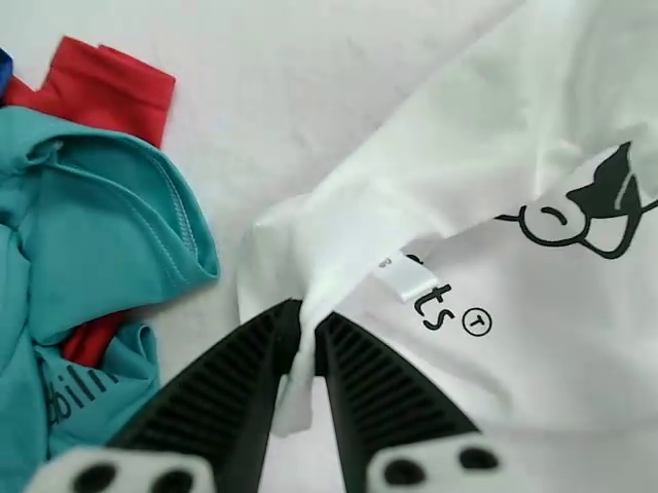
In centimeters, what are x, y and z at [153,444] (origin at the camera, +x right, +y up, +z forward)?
(-3.0, -3.4, 8.0)

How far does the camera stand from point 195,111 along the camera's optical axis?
0.239 metres

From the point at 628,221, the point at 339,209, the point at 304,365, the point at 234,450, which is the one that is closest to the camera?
the point at 234,450

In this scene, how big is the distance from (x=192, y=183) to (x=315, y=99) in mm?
75

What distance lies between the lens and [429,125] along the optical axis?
18.5cm

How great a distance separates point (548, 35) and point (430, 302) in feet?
0.392

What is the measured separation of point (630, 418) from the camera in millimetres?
194

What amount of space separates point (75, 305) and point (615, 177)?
23.9 cm

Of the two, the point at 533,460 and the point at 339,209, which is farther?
the point at 533,460

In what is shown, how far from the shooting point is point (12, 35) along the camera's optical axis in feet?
0.869

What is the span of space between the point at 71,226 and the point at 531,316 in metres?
0.209

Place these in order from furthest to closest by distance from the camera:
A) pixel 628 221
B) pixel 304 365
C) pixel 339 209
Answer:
pixel 628 221 → pixel 339 209 → pixel 304 365

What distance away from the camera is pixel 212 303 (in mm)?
233

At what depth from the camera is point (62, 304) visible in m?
0.209

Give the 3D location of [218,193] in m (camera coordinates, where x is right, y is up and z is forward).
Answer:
(-0.056, 0.027, 0.235)

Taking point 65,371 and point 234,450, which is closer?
point 234,450

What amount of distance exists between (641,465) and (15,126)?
0.303m

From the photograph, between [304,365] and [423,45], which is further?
[423,45]

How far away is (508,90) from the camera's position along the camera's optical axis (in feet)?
0.609

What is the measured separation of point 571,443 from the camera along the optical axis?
0.648 ft

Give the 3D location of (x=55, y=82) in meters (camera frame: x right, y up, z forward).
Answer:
(-0.135, 0.081, 0.230)

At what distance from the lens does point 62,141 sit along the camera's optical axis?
19.5 centimetres

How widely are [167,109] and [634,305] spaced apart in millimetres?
232
